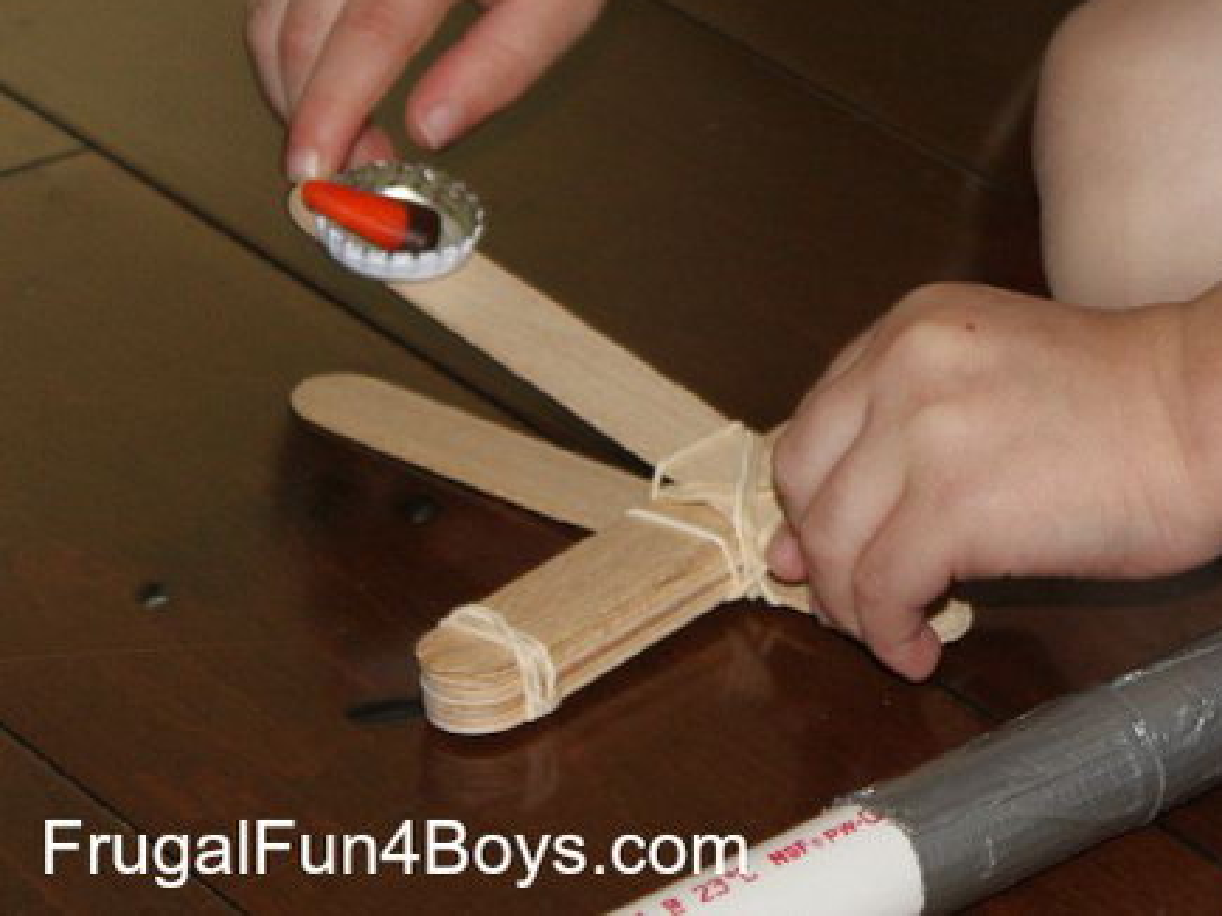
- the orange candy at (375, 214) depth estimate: 82.3 centimeters.
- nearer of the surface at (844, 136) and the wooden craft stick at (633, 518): The wooden craft stick at (633, 518).
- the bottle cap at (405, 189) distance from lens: 84.2 centimeters.
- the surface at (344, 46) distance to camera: 79.2 centimeters.
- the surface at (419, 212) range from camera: 83.8 centimeters.
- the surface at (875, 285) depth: 88.6 centimeters.
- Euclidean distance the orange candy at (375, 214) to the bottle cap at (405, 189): 2.0 centimeters.
